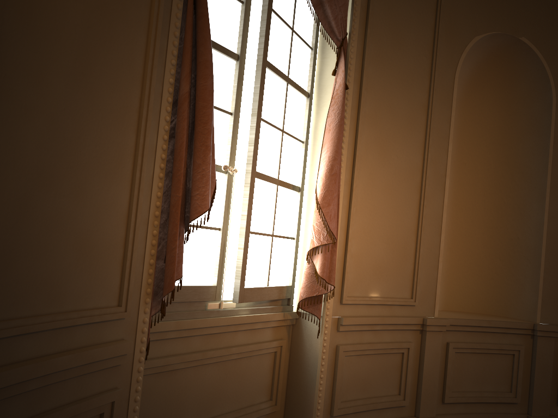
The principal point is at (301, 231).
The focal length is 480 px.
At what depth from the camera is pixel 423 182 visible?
3480 mm

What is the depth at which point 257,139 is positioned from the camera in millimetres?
2618

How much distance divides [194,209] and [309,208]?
1320mm

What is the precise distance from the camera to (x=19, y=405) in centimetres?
142

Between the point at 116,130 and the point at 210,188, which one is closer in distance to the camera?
the point at 116,130

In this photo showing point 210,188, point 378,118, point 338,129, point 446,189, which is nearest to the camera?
point 210,188

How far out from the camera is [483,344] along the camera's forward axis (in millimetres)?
3685

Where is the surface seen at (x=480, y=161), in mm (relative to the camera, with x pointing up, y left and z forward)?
(613, -1568, 4232)

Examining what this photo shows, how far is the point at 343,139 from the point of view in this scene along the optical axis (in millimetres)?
3045

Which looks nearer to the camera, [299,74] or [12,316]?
[12,316]

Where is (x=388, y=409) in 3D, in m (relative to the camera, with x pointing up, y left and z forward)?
(-1.24, -0.61, 3.36)

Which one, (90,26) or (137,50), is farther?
(137,50)

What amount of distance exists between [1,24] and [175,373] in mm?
1709

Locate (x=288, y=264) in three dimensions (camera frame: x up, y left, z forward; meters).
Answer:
(-0.21, 0.08, 3.09)

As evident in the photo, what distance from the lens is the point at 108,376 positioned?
177 centimetres

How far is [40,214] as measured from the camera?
56.3 inches

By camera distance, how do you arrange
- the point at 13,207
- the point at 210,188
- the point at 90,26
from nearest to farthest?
the point at 13,207 < the point at 90,26 < the point at 210,188

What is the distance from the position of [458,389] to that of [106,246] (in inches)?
115

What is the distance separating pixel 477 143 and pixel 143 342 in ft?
11.2

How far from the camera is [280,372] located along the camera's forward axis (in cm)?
306

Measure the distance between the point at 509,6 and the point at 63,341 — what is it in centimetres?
393

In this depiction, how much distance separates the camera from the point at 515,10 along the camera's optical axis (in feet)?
12.6

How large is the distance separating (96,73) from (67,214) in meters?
0.48
